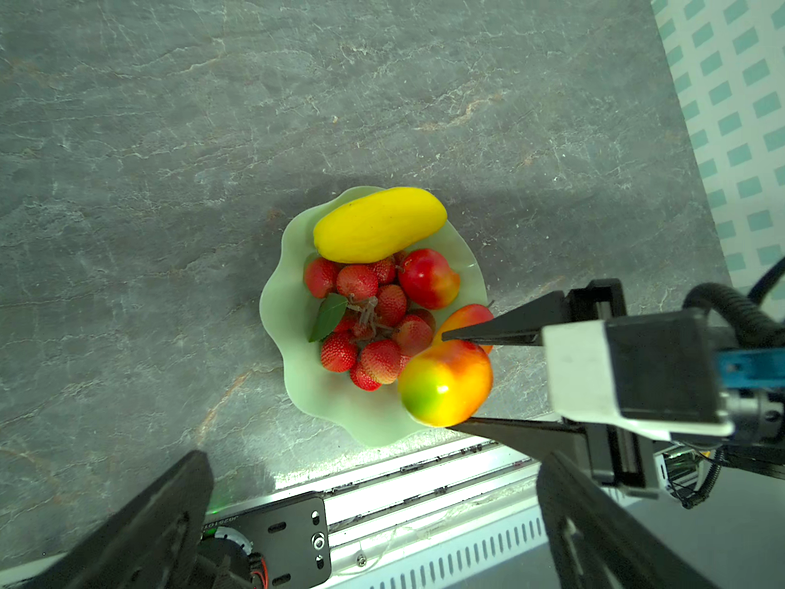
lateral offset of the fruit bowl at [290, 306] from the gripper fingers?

7 cm to the left

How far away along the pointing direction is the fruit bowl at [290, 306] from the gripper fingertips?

20 cm

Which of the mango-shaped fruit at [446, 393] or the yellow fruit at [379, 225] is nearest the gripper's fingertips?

The mango-shaped fruit

